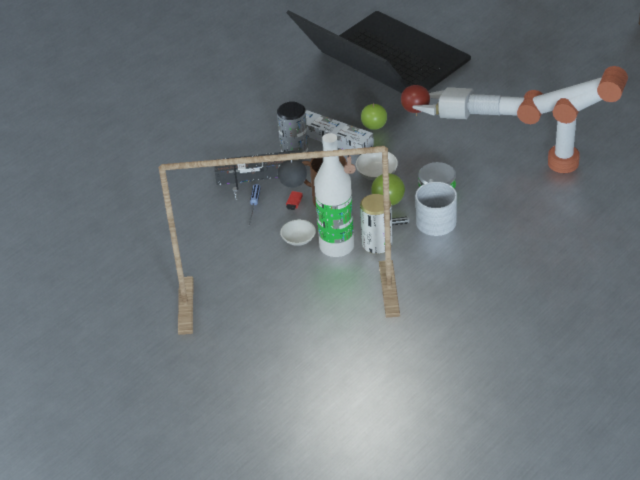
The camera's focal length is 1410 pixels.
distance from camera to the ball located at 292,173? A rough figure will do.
2.7 metres
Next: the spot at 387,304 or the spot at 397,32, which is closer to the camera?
the spot at 387,304
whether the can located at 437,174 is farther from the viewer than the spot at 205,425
yep
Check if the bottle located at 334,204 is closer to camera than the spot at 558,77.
yep
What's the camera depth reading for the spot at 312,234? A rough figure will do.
3.1 metres
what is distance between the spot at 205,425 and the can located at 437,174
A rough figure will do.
0.8 metres
